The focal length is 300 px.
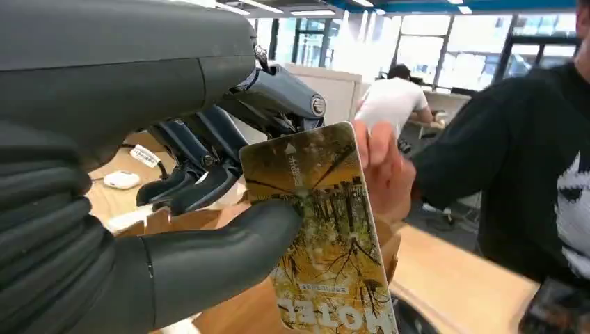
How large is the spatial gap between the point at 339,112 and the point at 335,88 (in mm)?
46

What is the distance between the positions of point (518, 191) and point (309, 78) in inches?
16.53

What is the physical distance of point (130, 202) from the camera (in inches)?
19.27

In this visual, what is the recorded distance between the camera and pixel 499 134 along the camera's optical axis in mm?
518

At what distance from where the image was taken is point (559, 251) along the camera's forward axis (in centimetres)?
48.9

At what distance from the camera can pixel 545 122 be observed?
1.619 ft

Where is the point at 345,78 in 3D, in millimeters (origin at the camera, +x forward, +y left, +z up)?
(532, -81, 162)

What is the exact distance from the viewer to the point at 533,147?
50.2 cm

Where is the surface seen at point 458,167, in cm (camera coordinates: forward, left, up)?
(51.4, -27.5, 0.3)

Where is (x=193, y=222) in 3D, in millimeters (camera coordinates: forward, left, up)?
(323, 115, -58)

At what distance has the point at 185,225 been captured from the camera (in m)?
0.318

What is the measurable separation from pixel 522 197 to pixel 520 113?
14.7 centimetres

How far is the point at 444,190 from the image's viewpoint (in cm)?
51.5

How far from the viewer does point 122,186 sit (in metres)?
0.528

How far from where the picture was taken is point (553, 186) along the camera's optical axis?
0.486 m

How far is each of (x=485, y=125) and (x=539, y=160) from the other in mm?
102
